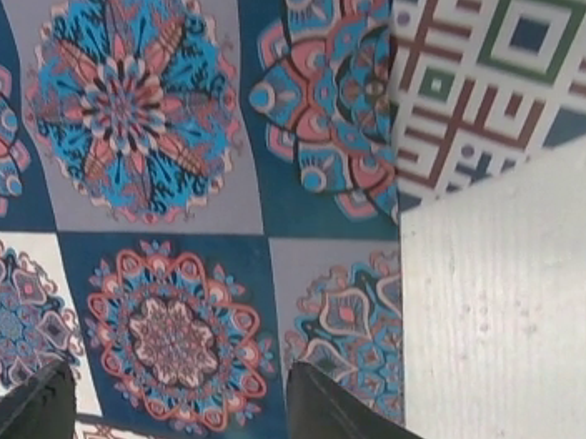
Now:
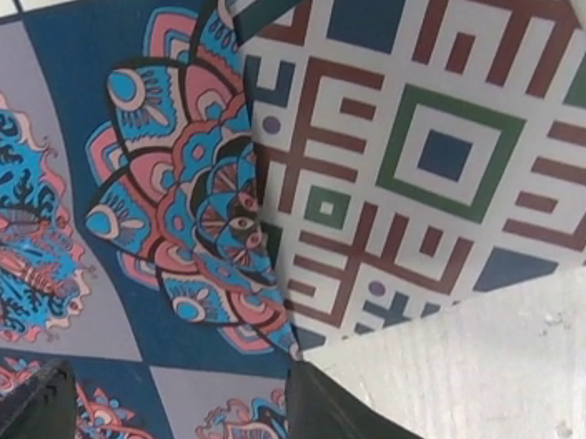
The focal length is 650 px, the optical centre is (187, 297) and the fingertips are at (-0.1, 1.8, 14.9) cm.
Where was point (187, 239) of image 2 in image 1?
[328, 107]
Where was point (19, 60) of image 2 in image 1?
out of view
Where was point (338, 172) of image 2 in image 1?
[449, 54]
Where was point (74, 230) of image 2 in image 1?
[236, 106]
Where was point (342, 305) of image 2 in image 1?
[438, 168]
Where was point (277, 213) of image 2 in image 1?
[397, 91]
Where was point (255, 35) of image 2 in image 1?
out of view
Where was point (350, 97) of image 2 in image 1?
out of view
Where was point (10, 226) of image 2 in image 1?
[183, 107]
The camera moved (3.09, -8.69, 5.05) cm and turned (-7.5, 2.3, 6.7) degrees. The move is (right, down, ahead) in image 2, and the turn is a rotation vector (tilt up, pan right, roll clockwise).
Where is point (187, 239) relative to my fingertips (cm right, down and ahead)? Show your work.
In image 1: (328, 107)
Lens distortion: small
Without the rotation = (328, 107) rotated by (7.5, -2.3, -6.7) degrees = (278, -2)
Parallax in y = -2 - 239 = -241 px
Pixels from centre = -2 - 297 = -299 px
Depth = (focal length × move down - pixels from centre × move ahead) / parallax = (650 × (-8.69) - (-299) × 5.05) / (-241) = (-5648.5 - (-1509.95)) / (-241) = -4138.55 / (-241) = 17.2 cm
Right of the camera = (x - centre x) × depth / focal length = (187 - 187) × 17.2 / 650 = 0.0 cm
Down from the camera = (y - centre y) × depth / focal length = (239 - 297) × 17.2 / 650 = -1.5 cm
Offset = (right, down, depth) - fingertips = (0.0, -1.5, 17.2) - (-0.1, 1.8, 14.9) = (0.1, -3.3, 2.3) cm
Is that point where the fingertips would close? no
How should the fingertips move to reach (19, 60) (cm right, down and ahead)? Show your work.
In image 1: out of view, so can't triangulate
Depth by eye ≈ 16.9 cm
Right of the camera = (x - centre x) × depth / focal length = (19 - 187) × 16.9 / 650 = -4.4 cm
Down from the camera = (y - centre y) × depth / focal length = (60 - 297) × 16.9 / 650 = -6.2 cm
Offset = (right, down, depth) - fingertips = (-4.4, -6.2, 16.9) - (-0.1, 1.8, 14.9) = (-4.3, -8.0, 2.0) cm
Is that point where the fingertips would close? no
